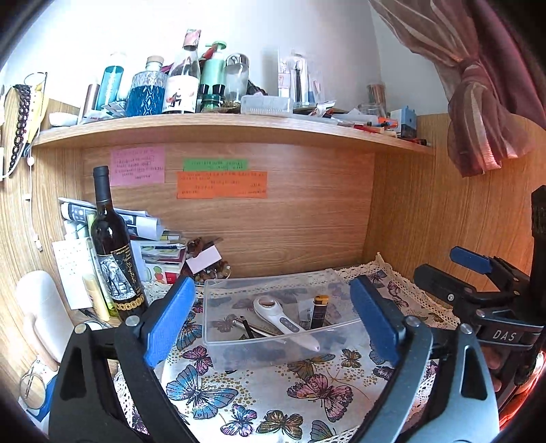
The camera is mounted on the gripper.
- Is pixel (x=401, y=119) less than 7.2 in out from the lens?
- Nope
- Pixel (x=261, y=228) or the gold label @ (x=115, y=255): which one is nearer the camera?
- The gold label @ (x=115, y=255)
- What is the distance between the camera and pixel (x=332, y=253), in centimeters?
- Approximately 58.7 cm
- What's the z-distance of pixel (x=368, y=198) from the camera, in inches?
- Approximately 22.4 in
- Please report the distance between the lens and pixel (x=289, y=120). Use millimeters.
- Approximately 247 mm
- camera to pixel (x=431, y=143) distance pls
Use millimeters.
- Approximately 340 mm
